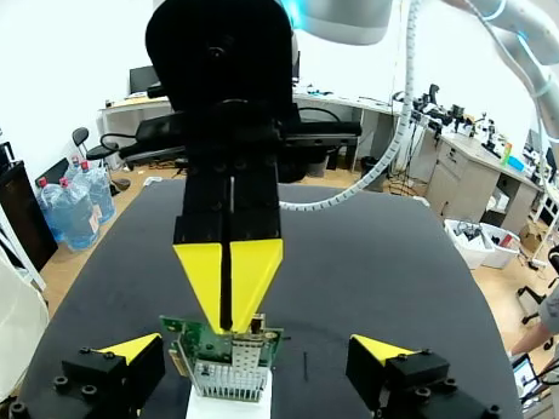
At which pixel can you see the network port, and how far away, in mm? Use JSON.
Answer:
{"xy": [229, 377], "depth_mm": 150}

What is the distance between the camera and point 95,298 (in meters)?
0.272

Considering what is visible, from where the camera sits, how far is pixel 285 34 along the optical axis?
9.3 cm

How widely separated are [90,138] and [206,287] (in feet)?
8.879

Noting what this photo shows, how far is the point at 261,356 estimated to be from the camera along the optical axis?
0.440 feet

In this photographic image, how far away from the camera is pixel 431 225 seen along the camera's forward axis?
496mm

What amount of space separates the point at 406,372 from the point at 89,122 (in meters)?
2.792

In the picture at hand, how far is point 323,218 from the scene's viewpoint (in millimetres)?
476

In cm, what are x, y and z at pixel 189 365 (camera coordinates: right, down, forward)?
(-5.8, 10.2, 13.8)

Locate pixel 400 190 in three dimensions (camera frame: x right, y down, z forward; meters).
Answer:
(1.182, -0.213, 2.295)

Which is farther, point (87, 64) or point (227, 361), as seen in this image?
point (87, 64)

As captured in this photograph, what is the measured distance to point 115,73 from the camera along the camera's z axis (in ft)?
6.964

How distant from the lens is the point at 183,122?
0.126m

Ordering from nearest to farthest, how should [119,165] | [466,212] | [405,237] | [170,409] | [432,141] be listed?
1. [170,409]
2. [405,237]
3. [466,212]
4. [432,141]
5. [119,165]

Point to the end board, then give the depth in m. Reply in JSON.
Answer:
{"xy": [220, 344], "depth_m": 0.129}

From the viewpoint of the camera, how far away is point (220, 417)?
0.173 metres

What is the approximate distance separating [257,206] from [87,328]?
0.300 m

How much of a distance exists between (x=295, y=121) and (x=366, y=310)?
0.884 feet
